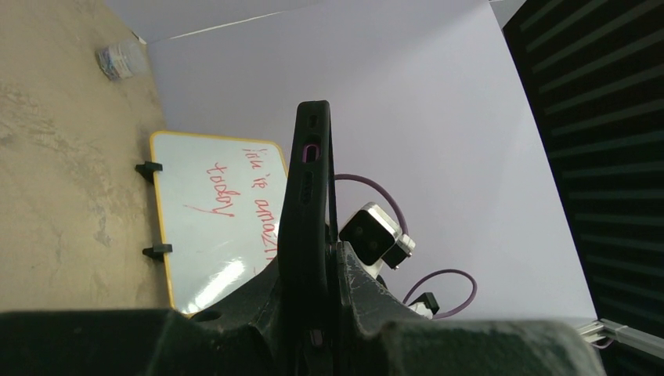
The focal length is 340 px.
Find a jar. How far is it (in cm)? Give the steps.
Position in the image: (117, 59)
Opposite edges: (99, 66), (146, 53)
Size in pixels = √((146 − 99)² + (66 − 53)²) = 49 px
Real size ≈ 7.9 cm
Depth = focal length × real size ÷ size in pixels = 340 × 7.9 ÷ 49 = 54.8 cm
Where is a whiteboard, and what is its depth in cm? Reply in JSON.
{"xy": [211, 219], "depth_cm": 61.1}
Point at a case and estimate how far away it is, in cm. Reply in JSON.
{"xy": [309, 196], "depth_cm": 9.6}
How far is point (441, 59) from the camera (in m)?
0.893
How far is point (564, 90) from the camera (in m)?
2.115
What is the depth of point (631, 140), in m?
1.792
